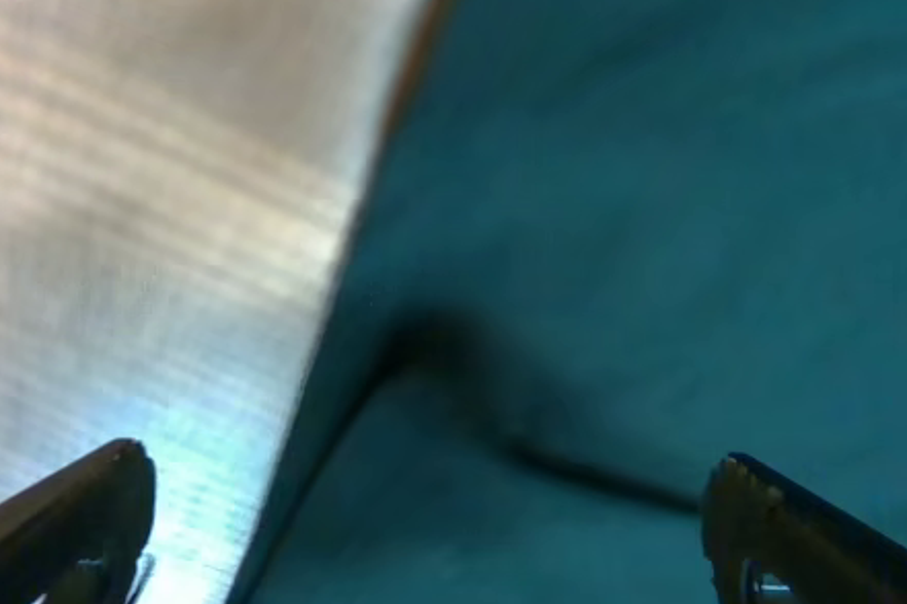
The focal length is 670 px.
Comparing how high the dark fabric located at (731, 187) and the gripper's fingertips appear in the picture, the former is higher.
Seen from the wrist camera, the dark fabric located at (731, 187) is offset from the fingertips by 7.3 centimeters to the right.
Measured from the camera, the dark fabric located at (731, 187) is 16.2 centimeters away.
